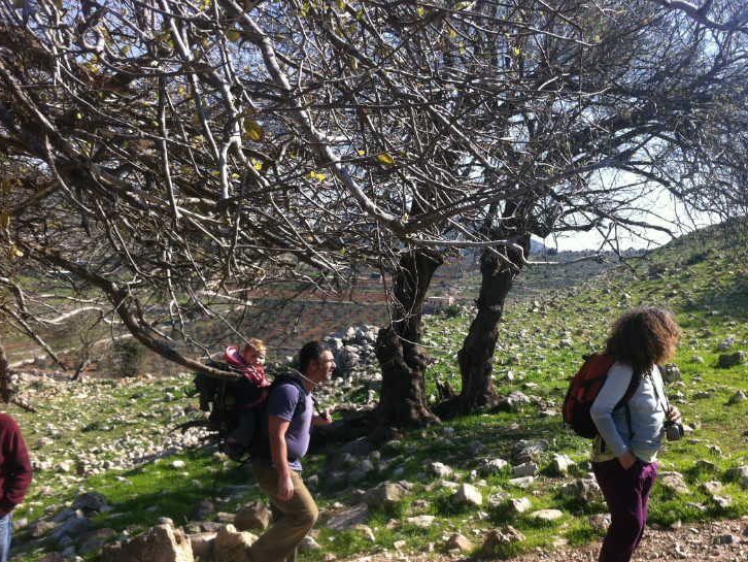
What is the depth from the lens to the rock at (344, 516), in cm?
600.0
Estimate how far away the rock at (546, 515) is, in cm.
566.0
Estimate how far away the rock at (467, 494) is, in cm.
614.5
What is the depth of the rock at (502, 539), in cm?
511.7
